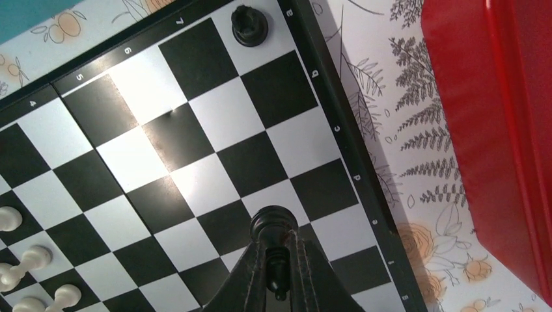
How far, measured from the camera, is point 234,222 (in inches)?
6.82

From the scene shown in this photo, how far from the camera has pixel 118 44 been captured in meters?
0.14

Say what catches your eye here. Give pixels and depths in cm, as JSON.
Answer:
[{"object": "board", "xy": [196, 149], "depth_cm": 16.0}]

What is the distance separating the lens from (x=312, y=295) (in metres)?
0.06

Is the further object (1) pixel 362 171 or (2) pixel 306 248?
(1) pixel 362 171

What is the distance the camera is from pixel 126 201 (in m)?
0.17

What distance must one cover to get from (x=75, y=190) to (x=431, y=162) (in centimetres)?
22.2

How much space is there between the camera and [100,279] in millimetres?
191

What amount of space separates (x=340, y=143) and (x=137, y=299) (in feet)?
0.58

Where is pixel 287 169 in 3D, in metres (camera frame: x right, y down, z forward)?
(0.006, 0.006, 0.161)

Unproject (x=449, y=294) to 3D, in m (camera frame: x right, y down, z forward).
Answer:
(0.128, 0.101, 0.205)

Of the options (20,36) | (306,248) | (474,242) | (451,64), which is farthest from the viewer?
(474,242)

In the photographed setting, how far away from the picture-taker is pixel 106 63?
0.480 ft

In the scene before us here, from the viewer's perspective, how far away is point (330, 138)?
15.5 centimetres

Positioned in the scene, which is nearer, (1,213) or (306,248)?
(306,248)

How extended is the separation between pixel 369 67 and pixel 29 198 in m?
0.22

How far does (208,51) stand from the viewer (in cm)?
14.3
